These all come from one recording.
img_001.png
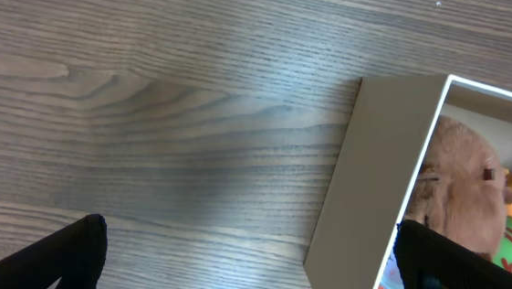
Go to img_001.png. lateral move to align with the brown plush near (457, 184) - Right by 12.0 centimetres.
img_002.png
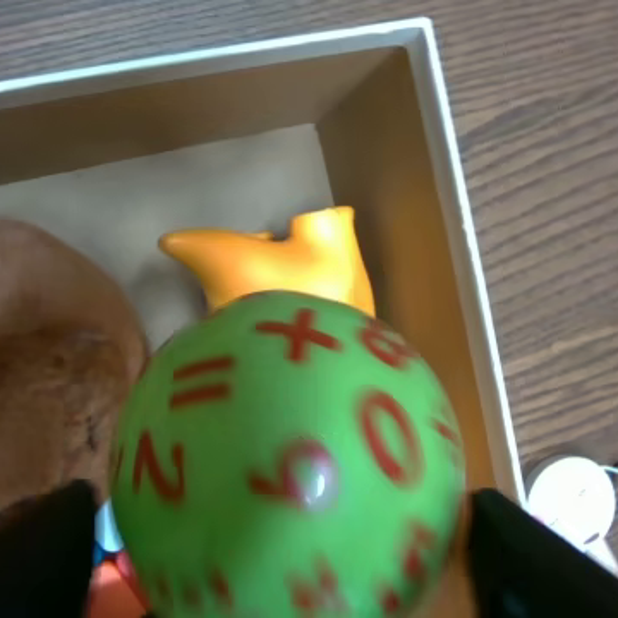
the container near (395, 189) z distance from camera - 18.8 centimetres.
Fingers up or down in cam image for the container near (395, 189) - Up.
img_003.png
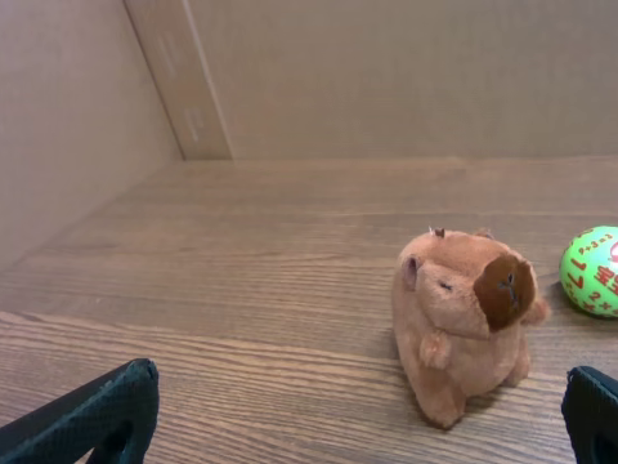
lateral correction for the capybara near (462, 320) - Right.
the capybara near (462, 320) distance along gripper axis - 10.3 centimetres.
